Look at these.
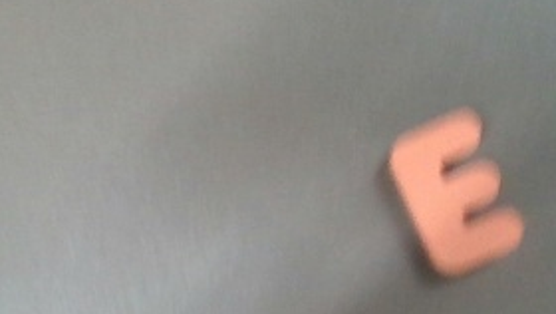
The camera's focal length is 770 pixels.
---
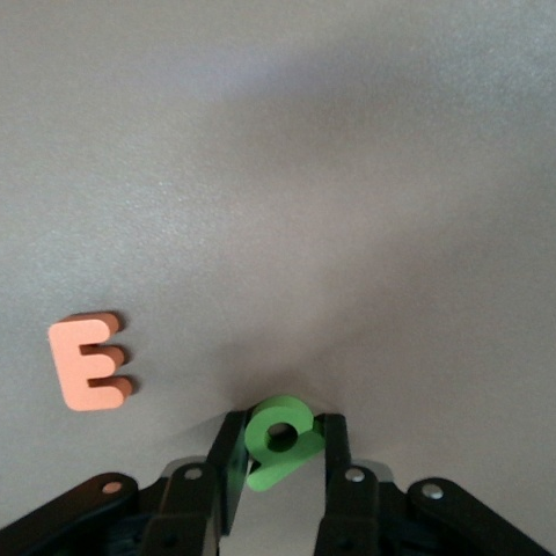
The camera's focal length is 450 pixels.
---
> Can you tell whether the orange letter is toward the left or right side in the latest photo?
Left.
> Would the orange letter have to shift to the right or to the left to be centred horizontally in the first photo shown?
Left.
